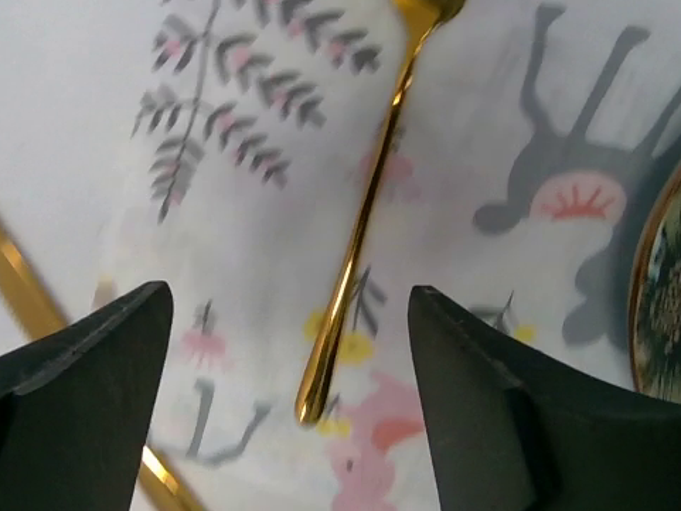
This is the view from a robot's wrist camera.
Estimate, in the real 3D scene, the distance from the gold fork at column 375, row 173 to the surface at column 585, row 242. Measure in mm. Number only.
72
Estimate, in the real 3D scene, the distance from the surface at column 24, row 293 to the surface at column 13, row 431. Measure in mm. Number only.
173
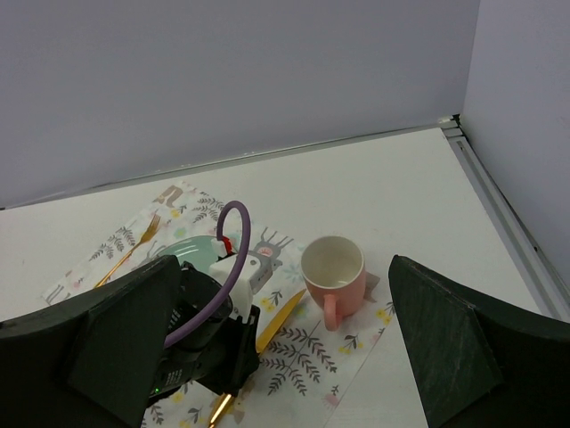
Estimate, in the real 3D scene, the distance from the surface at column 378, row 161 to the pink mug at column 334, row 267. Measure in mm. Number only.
282
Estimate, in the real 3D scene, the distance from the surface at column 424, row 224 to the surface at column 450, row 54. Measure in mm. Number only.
336
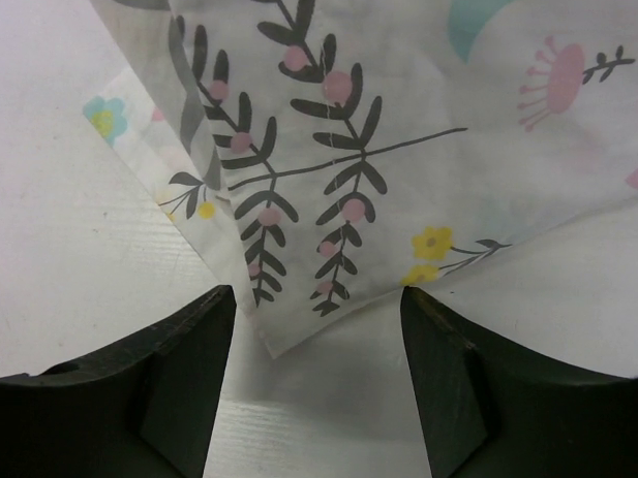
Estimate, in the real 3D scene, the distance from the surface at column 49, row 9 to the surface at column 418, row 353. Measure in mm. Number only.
222
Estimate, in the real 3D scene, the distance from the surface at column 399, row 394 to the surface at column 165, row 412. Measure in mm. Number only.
104
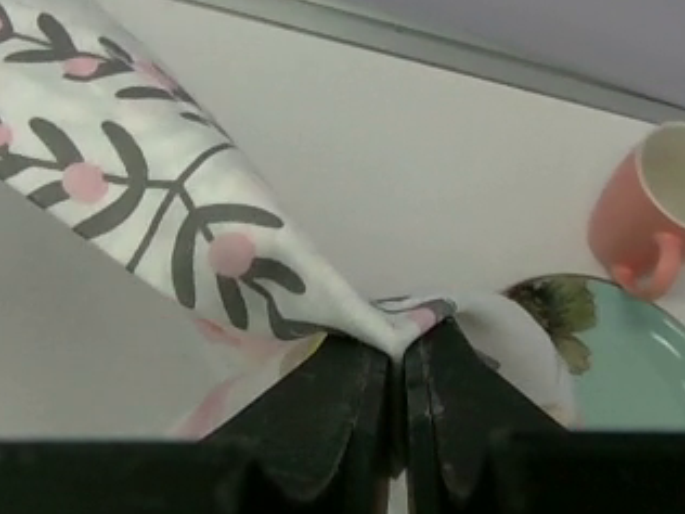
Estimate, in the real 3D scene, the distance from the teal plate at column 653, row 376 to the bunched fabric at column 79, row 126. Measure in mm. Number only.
517
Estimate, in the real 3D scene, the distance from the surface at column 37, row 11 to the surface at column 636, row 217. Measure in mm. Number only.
467
